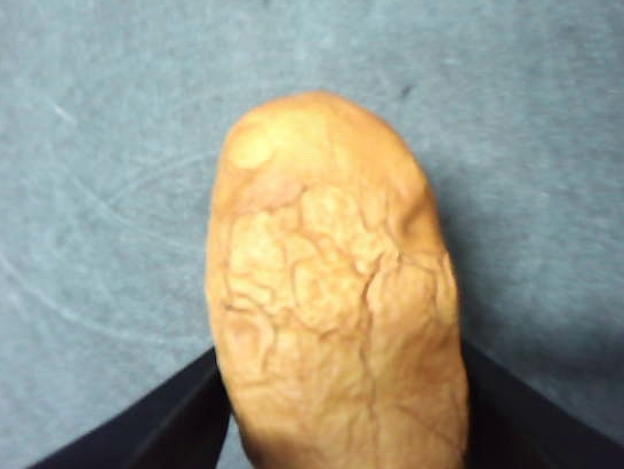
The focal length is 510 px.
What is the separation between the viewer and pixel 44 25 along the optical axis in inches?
6.34

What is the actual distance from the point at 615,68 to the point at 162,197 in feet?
0.446

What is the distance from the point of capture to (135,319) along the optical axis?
14.7cm

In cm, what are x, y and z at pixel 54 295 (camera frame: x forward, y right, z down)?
(15.0, -7.2, 1.7)

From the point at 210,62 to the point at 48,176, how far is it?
0.058 m

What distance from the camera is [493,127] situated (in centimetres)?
14.6

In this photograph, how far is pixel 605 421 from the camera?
13.4 cm

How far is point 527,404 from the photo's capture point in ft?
0.285

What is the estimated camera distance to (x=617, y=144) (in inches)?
5.62

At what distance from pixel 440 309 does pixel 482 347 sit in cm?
5.2

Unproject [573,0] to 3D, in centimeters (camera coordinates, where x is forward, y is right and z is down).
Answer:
(14.9, 7.7, -6.9)

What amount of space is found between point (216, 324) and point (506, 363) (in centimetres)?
8.2

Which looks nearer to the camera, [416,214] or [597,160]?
[416,214]

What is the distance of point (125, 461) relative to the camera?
0.248 feet

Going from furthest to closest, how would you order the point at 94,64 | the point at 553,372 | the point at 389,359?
1. the point at 94,64
2. the point at 553,372
3. the point at 389,359

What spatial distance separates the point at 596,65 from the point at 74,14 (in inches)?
6.14

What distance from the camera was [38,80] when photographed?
15.9 cm

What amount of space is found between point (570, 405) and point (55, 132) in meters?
0.164

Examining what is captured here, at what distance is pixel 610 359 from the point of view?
13.6 cm

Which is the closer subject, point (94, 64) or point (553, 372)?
point (553, 372)

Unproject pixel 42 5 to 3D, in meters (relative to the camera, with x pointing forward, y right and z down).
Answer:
(0.162, -0.082, -0.070)

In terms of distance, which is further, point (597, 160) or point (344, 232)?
point (597, 160)

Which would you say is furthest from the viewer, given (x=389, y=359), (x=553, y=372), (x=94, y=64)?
(x=94, y=64)
